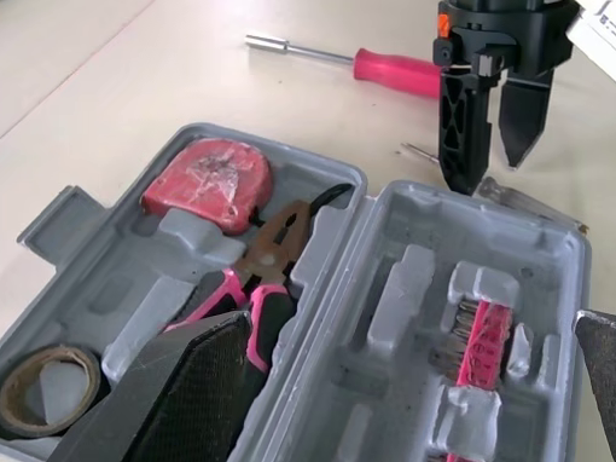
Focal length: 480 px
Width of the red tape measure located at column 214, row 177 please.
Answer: 61mm
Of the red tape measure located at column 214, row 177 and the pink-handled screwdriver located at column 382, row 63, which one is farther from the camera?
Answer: the pink-handled screwdriver
